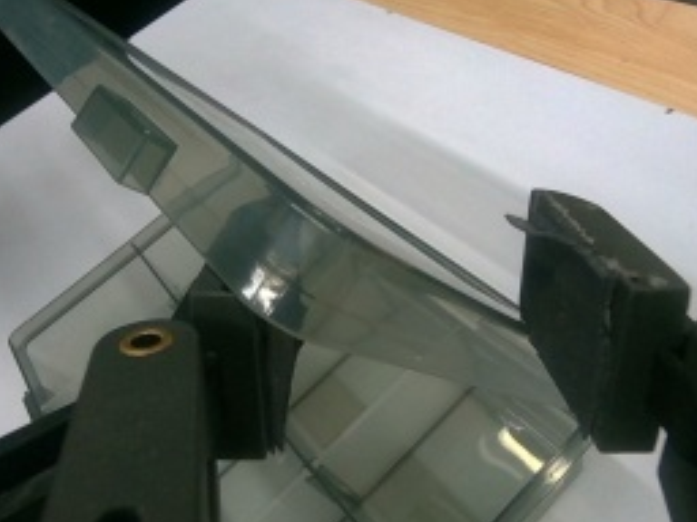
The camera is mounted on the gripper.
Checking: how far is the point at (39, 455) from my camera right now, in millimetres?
68 mm
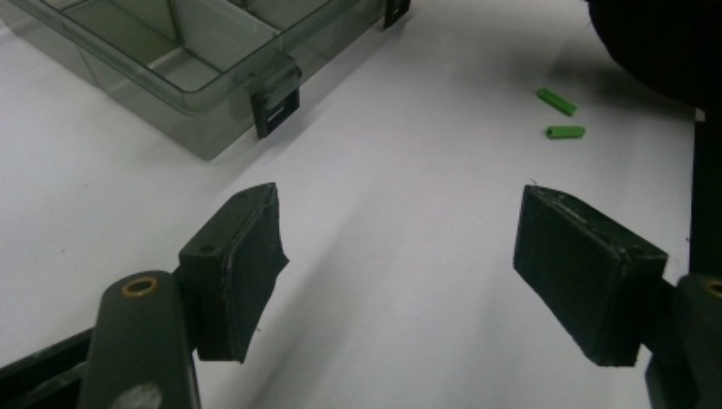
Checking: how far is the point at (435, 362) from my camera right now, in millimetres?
137 mm
